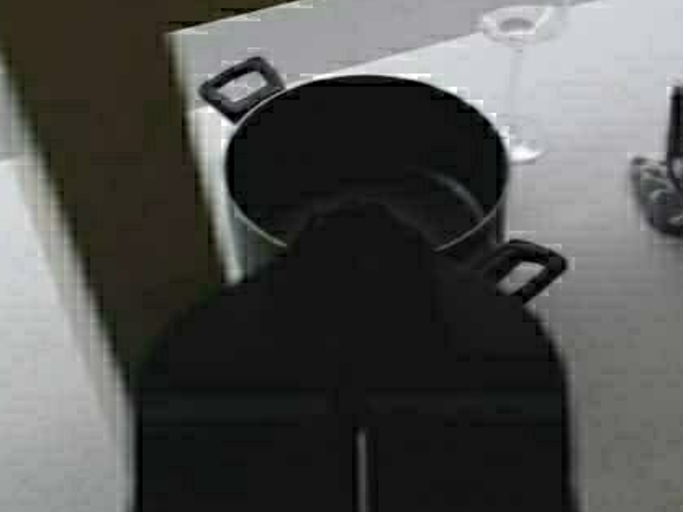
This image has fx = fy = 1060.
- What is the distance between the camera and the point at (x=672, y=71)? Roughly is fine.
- 96 cm
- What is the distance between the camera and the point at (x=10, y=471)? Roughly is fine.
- 68 cm
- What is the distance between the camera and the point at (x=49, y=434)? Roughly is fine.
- 70 cm
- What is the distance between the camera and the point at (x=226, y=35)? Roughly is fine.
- 82 cm
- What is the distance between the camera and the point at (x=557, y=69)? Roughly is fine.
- 96 cm
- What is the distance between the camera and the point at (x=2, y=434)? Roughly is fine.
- 70 cm
